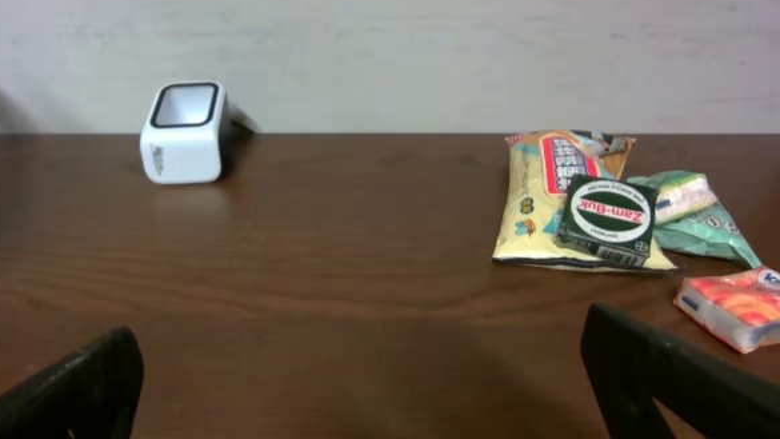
The green packet near <704, 234> is located 0.389 meters from the end effector's fingertips.
The remaining forward travel before the fingers are even with the snack packet near <731, 303> is 0.160 meters.
I need to move sideways to line up with the dark green box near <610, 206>, and the move is 0.204 meters to the right.
Relative to my fingers, the snack packet near <731, 303> is on my right.
The camera sees the dark green box at a depth of 0.339 meters.
